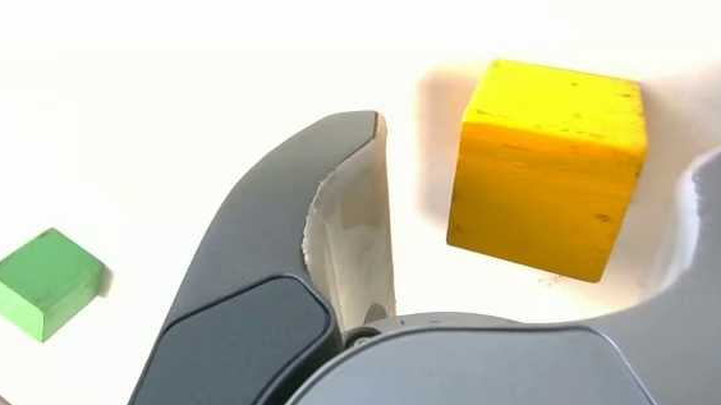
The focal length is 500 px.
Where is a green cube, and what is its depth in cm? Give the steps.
Location: (45, 282)
Edges: (16, 249), (73, 315)
Size in the image = sqrt((73 - 16)**2 + (315 - 249)**2) = 87 px
Physical size ~ 4.9 cm
Distance = focal length * physical size / size in the image = 500 * 4.9 / 87 = 28.2 cm
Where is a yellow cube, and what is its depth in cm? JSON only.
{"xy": [547, 168], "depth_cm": 11.5}
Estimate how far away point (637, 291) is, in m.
0.171
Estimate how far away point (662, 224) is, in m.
0.155
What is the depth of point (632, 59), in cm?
13.4
